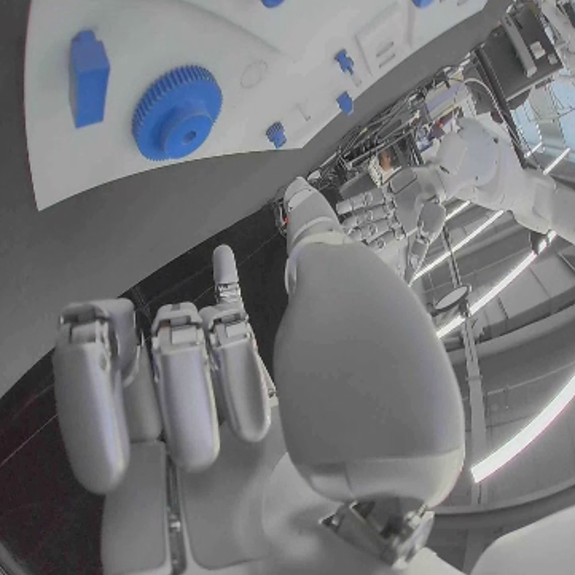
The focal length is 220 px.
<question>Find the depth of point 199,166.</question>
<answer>211 mm</answer>
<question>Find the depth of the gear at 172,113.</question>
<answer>95 mm</answer>
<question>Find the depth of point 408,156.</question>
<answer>1186 mm</answer>
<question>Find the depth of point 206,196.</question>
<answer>302 mm</answer>
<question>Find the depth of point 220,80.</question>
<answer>115 mm</answer>
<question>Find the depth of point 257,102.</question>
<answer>167 mm</answer>
